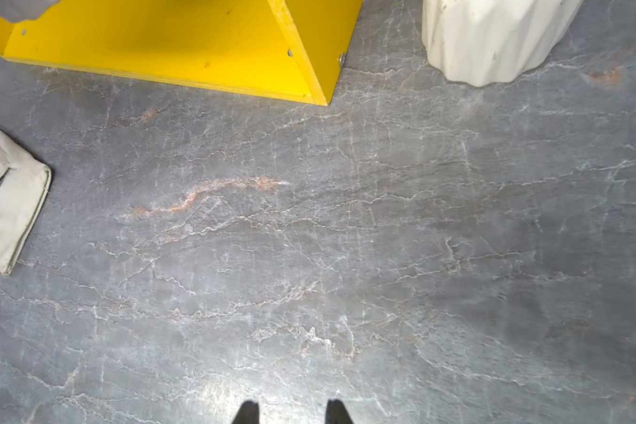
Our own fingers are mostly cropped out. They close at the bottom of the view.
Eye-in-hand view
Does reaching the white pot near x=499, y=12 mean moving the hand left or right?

right

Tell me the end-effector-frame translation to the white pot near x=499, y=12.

right: 11.2 centimeters, up: 11.4 centimeters, forward: 14.3 centimeters

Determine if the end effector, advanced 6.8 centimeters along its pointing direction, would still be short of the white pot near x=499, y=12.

yes

